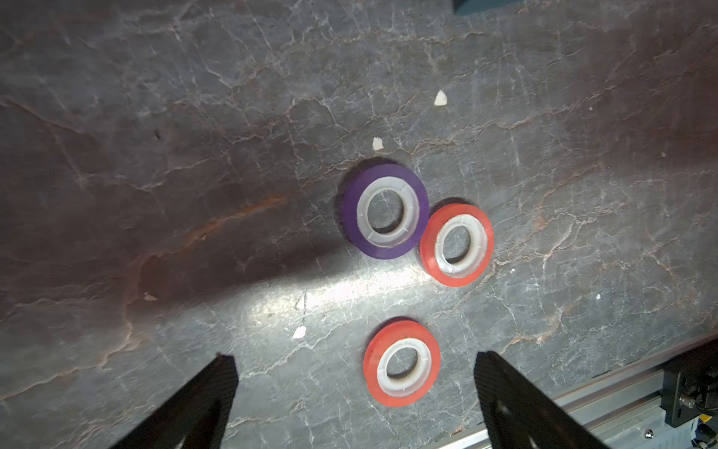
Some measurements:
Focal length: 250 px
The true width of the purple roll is 53 millimetres.
